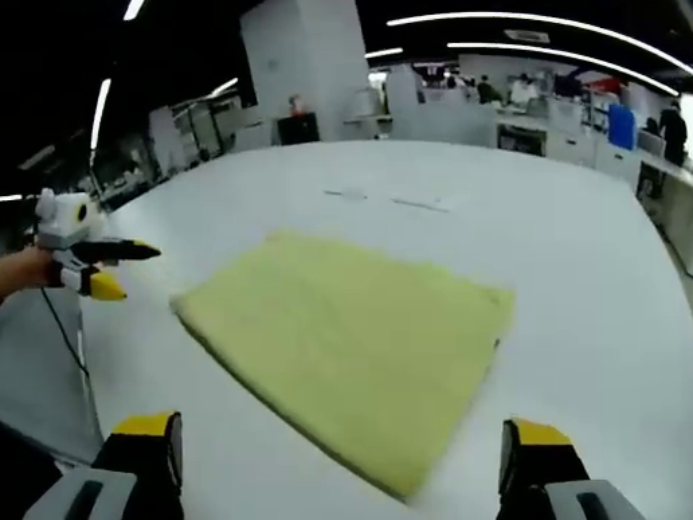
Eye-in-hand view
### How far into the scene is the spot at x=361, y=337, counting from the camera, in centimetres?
25.2

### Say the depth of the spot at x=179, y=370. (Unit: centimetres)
24.2

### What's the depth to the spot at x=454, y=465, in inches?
5.5

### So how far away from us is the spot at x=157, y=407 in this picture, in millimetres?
203

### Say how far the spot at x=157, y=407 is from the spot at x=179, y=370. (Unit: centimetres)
4.9

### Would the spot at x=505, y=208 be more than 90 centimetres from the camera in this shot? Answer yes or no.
no

